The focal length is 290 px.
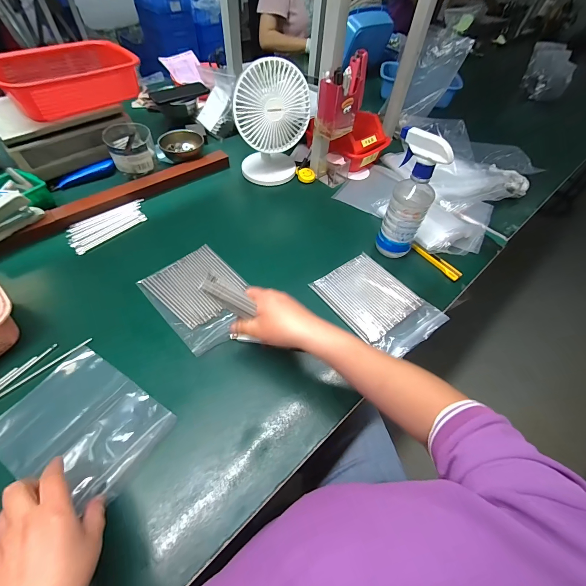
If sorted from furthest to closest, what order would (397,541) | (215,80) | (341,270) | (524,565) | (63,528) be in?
(215,80)
(341,270)
(63,528)
(397,541)
(524,565)

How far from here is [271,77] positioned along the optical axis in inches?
22.46

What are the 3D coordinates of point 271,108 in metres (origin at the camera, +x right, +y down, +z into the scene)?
(-0.045, -0.382, 0.599)

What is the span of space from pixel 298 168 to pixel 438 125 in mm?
450

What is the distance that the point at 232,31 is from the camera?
70.7 centimetres

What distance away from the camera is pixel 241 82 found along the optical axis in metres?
0.556

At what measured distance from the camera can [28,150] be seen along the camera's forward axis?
0.618 metres

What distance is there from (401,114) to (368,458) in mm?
907

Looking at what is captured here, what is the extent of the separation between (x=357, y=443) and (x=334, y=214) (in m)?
0.517

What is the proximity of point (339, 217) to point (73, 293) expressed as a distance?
2.133 ft

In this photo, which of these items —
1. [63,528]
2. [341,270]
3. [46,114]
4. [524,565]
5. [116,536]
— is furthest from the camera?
[46,114]

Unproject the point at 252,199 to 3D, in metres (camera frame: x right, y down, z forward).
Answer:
(-0.112, -0.258, 0.796)

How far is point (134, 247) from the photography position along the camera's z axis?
0.739 m

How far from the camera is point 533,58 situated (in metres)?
1.321

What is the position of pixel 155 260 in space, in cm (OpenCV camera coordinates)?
(-37.2, -8.9, 78.3)

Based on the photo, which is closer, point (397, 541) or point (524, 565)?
point (524, 565)

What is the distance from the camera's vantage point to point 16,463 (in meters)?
0.349

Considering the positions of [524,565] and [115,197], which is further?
[115,197]

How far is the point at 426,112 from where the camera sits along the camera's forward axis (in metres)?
0.880

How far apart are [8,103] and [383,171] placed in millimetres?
902

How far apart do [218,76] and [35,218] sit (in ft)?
1.942

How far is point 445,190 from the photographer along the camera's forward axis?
2.272ft

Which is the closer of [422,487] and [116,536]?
[422,487]
